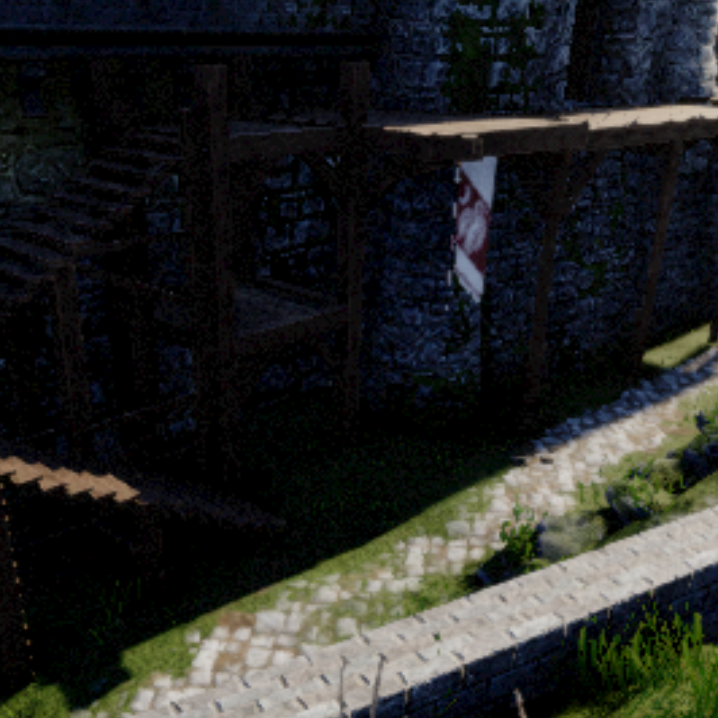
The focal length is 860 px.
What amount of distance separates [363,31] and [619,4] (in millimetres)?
7165

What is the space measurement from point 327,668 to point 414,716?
0.53 metres

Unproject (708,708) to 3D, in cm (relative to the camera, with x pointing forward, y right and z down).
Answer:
(390, 162, 164)

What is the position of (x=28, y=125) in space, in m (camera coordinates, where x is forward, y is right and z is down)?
(14.48, -5.43, -3.70)

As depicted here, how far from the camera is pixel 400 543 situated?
45.6ft

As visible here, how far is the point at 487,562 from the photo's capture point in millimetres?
12690

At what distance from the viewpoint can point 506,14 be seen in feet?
61.3

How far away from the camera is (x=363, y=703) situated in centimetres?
424

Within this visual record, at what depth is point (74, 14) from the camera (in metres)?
14.2

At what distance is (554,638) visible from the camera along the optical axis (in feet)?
16.2

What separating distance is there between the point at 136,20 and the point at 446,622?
512 inches

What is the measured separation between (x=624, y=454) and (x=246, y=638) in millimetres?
9003

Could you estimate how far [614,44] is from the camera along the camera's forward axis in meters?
22.4

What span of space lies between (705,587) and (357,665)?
2.58m

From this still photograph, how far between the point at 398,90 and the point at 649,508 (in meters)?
10.7

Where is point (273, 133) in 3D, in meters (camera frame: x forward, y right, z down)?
(13.71, -1.33, -3.34)

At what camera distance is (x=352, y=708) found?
419cm

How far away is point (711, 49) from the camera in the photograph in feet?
78.2
